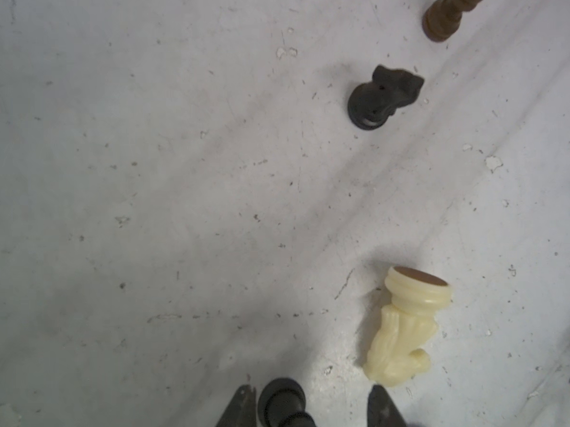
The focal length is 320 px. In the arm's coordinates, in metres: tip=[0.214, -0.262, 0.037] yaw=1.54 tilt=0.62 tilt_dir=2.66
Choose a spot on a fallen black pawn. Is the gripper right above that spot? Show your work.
Fallen black pawn: at (286, 421)
Where the gripper would land: (288, 375)
Offset right in the picture ≈ -0.005 m
Offset up in the picture ≈ -0.007 m
Picture right, in the arm's axes = (cos(yaw), sin(yaw)) = (cos(1.54), sin(1.54)) = (0.031, 1.000)
Picture up, in the arm's axes = (-sin(yaw), cos(yaw)) = (-1.000, 0.031)
Move = offset right · picture right + offset up · picture up = -0.005 · (0.031, 1.000) + (-0.007) · (-1.000, 0.031) = (0.007, -0.005) m
New position = tip + move = (0.214, -0.262) + (0.007, -0.005) = (0.221, -0.267) m
Length of the move = √(0.007² + (-0.005)²) = 0.009 m
Lined up (within 0.02 m)? 0.009 < 0.02, so yes
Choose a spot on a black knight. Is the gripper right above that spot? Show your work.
Black knight: at (383, 98)
Where the gripper would land: (288, 375)
Offset right in the picture ≈ 0.030 m
Offset up in the picture ≈ 0.092 m
Picture right, in the arm's axes = (cos(yaw), sin(yaw)) = (cos(1.54), sin(1.54)) = (0.031, 1.000)
Picture up, in the arm's axes = (-sin(yaw), cos(yaw)) = (-1.000, 0.031)
Move = offset right · picture right + offset up · picture up = 0.030 · (0.031, 1.000) + 0.092 · (-1.000, 0.031) = (-0.091, 0.033) m
New position = tip + move = (0.214, -0.262) + (-0.091, 0.033) = (0.123, -0.229) m
Length of the move = √((-0.091)² + 0.033²) = 0.097 m
Lined up (within 0.02 m)? 0.097 ≥ 0.02, so no
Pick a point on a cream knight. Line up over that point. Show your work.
Cream knight: at (406, 326)
Where the gripper would land: (288, 375)
Offset right in the picture ≈ 0.040 m
Offset up in the picture ≈ 0.015 m
Picture right, in the arm's axes = (cos(yaw), sin(yaw)) = (cos(1.54), sin(1.54)) = (0.031, 1.000)
Picture up, in the arm's axes = (-sin(yaw), cos(yaw)) = (-1.000, 0.031)
Move = offset right · picture right + offset up · picture up = 0.040 · (0.031, 1.000) + 0.015 · (-1.000, 0.031) = (-0.014, 0.040) m
New position = tip + move = (0.214, -0.262) + (-0.014, 0.040) = (0.200, -0.222) m
Length of the move = √((-0.014)² + 0.040²) = 0.042 m
Already lined up (within 0.02 m)? 0.042 ≥ 0.02, so no
